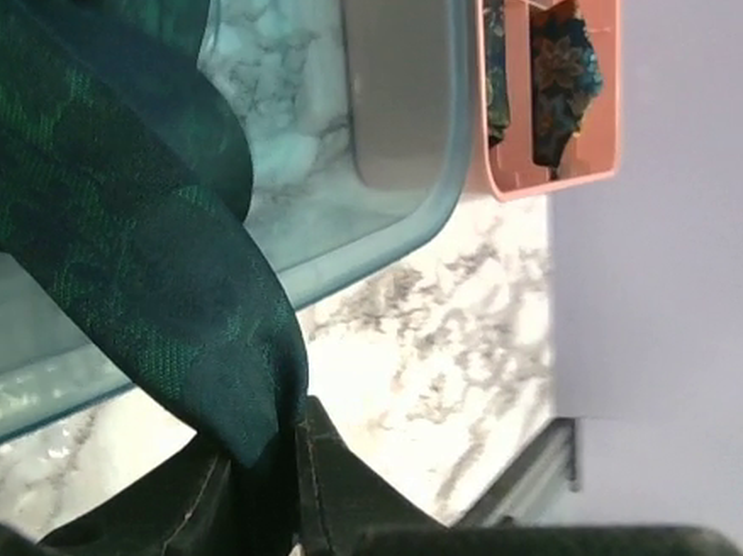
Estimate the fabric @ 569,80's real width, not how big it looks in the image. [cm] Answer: 4.1 cm.
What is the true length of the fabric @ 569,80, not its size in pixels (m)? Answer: 0.084 m.
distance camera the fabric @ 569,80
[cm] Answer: 41.1 cm.
